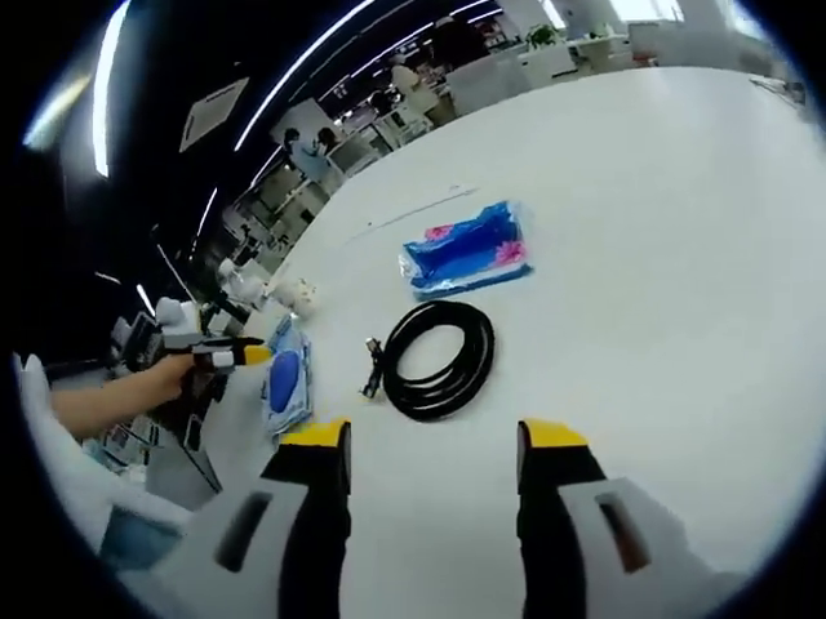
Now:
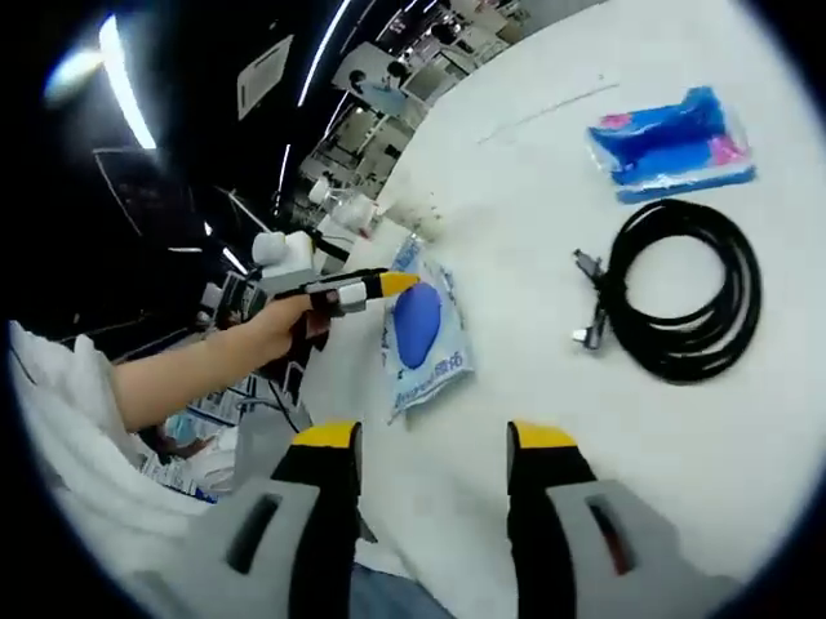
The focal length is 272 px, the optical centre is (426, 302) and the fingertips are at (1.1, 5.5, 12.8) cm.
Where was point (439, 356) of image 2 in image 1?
[293, 403]
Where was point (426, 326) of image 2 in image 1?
[288, 383]
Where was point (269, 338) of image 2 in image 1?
[165, 384]
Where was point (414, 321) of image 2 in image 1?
[281, 379]
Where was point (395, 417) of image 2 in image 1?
[266, 447]
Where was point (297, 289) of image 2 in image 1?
[185, 348]
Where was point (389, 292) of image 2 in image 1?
[250, 361]
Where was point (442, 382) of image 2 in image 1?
[292, 419]
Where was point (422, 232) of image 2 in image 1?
[296, 311]
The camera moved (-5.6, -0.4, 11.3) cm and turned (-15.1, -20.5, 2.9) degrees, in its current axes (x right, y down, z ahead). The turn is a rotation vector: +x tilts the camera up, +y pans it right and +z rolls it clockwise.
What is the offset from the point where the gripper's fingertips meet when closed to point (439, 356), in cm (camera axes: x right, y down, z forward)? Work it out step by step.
Match in image 1: (293, 403)
Lens distortion: too large to triangulate
Depth ≈ 24.6 cm
Right of the camera = (x − centre x) × depth ÷ focal length = (439 − 426) × 24.6 ÷ 272 = 1.2 cm
Down from the camera = (y − centre y) × depth ÷ focal length = (356 − 302) × 24.6 ÷ 272 = 4.9 cm
Offset = (right, down, depth) − fingertips = (1.2, 4.9, 24.6) − (1.1, 5.5, 12.8) = (0.1, -0.6, 11.8) cm
Between the fingers? no
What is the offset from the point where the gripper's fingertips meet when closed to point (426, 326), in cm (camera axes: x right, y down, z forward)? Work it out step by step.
Match in image 1: (288, 383)
Lens distortion: too large to triangulate
Depth ≈ 27.9 cm
Right of the camera = (x − centre x) × depth ÷ focal length = (426 − 426) × 27.9 ÷ 272 = 0.0 cm
Down from the camera = (y − centre y) × depth ÷ focal length = (326 − 302) × 27.9 ÷ 272 = 2.5 cm
Offset = (right, down, depth) − fingertips = (0.0, 2.5, 27.9) − (1.1, 5.5, 12.8) = (-1.1, -3.0, 15.1) cm
Between the fingers? no
